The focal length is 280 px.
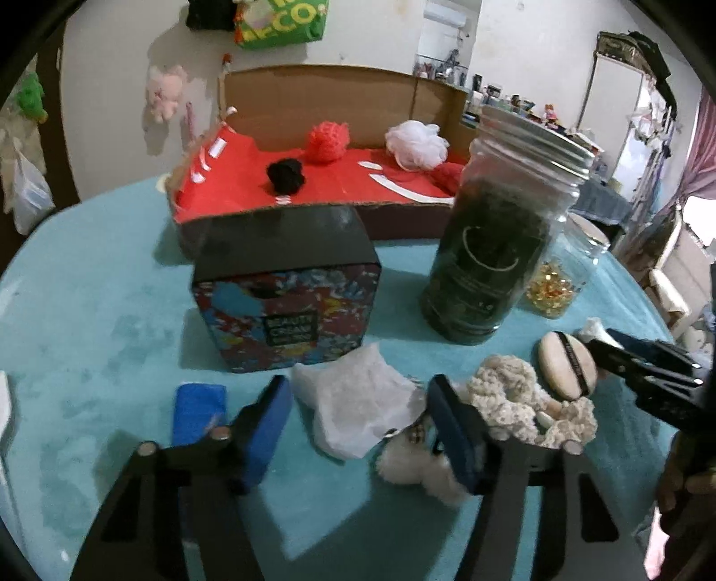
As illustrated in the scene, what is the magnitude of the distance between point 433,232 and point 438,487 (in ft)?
0.610

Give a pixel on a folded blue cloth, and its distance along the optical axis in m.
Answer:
[197, 410], 0.096 m

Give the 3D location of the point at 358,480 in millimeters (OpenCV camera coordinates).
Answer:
(0, 72, 100)

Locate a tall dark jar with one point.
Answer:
(487, 250)

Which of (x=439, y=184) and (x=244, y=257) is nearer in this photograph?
(x=244, y=257)

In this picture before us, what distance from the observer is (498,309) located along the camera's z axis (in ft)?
0.432

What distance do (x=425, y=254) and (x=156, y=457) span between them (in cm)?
20.9

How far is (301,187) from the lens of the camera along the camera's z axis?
10.03 inches

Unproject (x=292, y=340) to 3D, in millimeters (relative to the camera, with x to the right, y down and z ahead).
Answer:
(-28, 13, 115)

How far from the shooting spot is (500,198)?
95mm

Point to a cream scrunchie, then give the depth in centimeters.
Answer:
(514, 402), 10.9 centimeters

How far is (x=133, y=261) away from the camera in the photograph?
169mm

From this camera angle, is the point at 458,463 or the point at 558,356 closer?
the point at 458,463

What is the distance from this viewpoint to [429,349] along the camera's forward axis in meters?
0.150

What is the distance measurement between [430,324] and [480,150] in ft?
0.335

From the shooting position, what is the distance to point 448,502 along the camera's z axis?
89 millimetres

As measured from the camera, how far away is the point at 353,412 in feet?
0.345

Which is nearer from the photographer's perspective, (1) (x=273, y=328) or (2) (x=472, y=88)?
(1) (x=273, y=328)

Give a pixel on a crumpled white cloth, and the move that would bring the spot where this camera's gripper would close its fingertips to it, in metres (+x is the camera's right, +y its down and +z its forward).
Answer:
(358,402), offset (0.000, 0.003, -0.023)

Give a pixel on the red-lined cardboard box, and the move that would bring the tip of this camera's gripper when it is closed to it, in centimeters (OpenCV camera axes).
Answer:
(215, 179), offset (-13.5, -15.8, 8.0)

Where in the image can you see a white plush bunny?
[412, 465]

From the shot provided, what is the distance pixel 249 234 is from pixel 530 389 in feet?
0.457

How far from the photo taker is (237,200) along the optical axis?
0.216 meters
